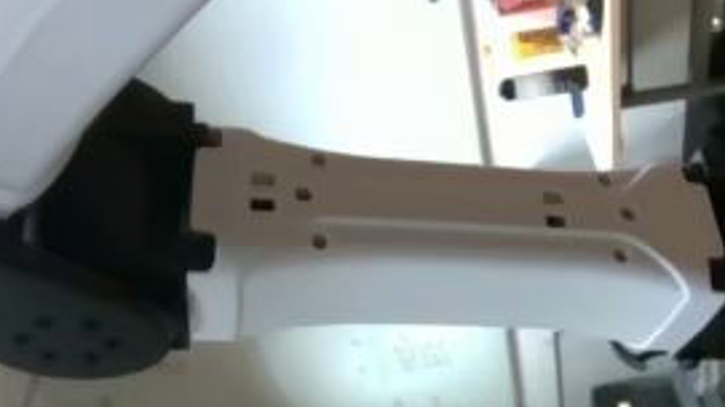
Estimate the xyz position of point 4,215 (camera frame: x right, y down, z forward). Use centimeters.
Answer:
(-10.1, 0.4, 26.3)

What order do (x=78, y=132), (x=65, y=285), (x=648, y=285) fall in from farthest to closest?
(x=648, y=285) > (x=65, y=285) > (x=78, y=132)

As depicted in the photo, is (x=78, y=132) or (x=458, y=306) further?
(x=458, y=306)

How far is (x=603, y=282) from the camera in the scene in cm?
30.4

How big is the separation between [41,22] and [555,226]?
17.6 centimetres

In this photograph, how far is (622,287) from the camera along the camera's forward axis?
11.99 inches

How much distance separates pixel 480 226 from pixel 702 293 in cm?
8.6

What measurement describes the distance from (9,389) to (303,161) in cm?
286.2

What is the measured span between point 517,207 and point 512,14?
1960 mm

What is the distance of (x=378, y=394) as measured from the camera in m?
3.152

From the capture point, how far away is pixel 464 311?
0.313 metres

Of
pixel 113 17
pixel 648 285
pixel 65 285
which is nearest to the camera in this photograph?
pixel 113 17

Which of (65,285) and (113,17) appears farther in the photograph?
(65,285)

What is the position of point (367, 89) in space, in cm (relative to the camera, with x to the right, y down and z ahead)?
(2.6, -31.5, 251.4)

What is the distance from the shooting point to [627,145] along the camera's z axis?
2285mm

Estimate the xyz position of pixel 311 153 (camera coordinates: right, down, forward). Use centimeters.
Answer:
(-1.6, -1.6, 31.0)

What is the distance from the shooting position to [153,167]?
29.4 centimetres

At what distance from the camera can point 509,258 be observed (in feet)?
0.979

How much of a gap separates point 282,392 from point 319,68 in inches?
49.49

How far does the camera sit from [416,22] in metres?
2.396

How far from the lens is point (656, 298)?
30.8 centimetres

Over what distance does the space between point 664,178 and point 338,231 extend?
0.131 metres

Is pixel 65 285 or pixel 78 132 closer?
pixel 78 132
